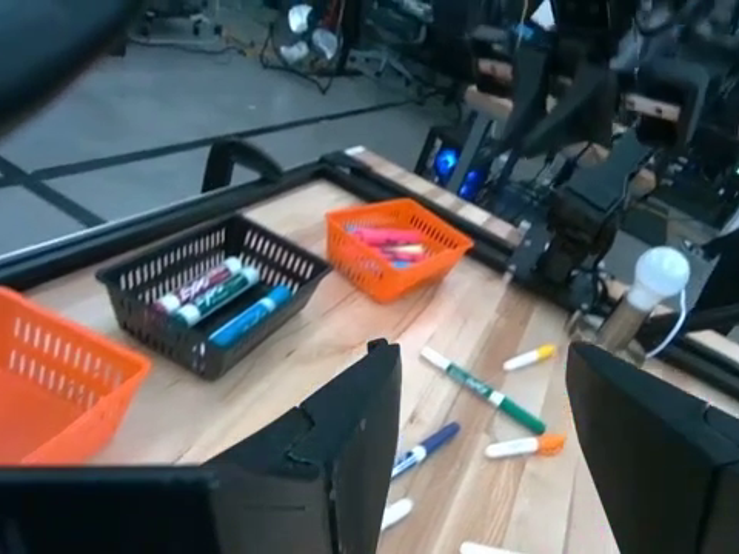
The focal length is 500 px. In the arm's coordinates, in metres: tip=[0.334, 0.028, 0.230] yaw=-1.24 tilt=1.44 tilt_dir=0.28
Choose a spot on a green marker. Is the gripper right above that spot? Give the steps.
Green marker: pixel (513, 410)
Spot straight below the gripper: below the image
Offset right in the image ≈ 0.135 m
Offset up in the image ≈ 0.264 m
Image right, in the arm's axes = (cos(yaw), sin(yaw)) = (cos(-1.24), sin(-1.24)) = (0.325, -0.946)
Image up, in the arm's axes = (-sin(yaw), cos(yaw)) = (0.946, 0.325)
Move = offset right × image right + offset up × image up = 0.135 × (0.325, -0.946) + 0.264 × (0.946, 0.325) = (0.294, -0.042) m
Target = tip + move = (0.334, 0.028) + (0.294, -0.042) = (0.628, -0.014) m
Distance to move = √(0.294² + (-0.042)²) = 0.297 m
Lined up (within 0.02 m)? 0.297 ≥ 0.02, so no
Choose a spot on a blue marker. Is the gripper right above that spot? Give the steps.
Blue marker: pixel (438, 439)
Spot straight below the gripper: below the image
Offset right in the image ≈ 0.063 m
Offset up in the image ≈ 0.204 m
Image right, in the arm's axes = (cos(yaw), sin(yaw)) = (cos(-1.24), sin(-1.24)) = (0.325, -0.946)
Image up, in the arm's axes = (-sin(yaw), cos(yaw)) = (0.946, 0.325)
Move = offset right × image right + offset up × image up = 0.063 × (0.325, -0.946) + 0.204 × (0.946, 0.325) = (0.213, 0.007) m
Target = tip + move = (0.334, 0.028) + (0.213, 0.007) = (0.547, 0.035) m
Distance to move = √(0.213² + 0.007²) = 0.213 m
Lined up (within 0.02 m)? 0.213 ≥ 0.02, so no
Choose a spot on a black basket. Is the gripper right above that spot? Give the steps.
Black basket: pixel (151, 274)
Spot straight below the gripper: below the image
Offset right in the image ≈ -0.190 m
Offset up in the image ≈ 0.260 m
Image right, in the arm's axes = (cos(yaw), sin(yaw)) = (cos(-1.24), sin(-1.24)) = (0.325, -0.946)
Image up, in the arm's axes = (-sin(yaw), cos(yaw)) = (0.946, 0.325)
Move = offset right × image right + offset up × image up = -0.190 × (0.325, -0.946) + 0.260 × (0.946, 0.325) = (0.184, 0.264) m
Target = tip + move = (0.334, 0.028) + (0.184, 0.264) = (0.518, 0.292) m
Distance to move = √(0.184² + 0.264²) = 0.322 m
Lined up (within 0.02 m)? 0.322 ≥ 0.02, so no
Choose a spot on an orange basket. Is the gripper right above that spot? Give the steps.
Orange basket: pixel (45, 379)
Spot straight below the gripper: below the image
Offset right in the image ≈ -0.202 m
Offset up in the image ≈ 0.157 m
Image right, in the arm's axes = (cos(yaw), sin(yaw)) = (cos(-1.24), sin(-1.24)) = (0.325, -0.946)
Image up, in the arm's axes = (-sin(yaw), cos(yaw)) = (0.946, 0.325)
Move = offset right × image right + offset up × image up = -0.202 × (0.325, -0.946) + 0.157 × (0.946, 0.325) = (0.083, 0.242) m
Target = tip + move = (0.334, 0.028) + (0.083, 0.242) = (0.417, 0.270) m
Distance to move = √(0.083² + 0.242²) = 0.256 m
Lined up (within 0.02 m)? 0.256 ≥ 0.02, so no
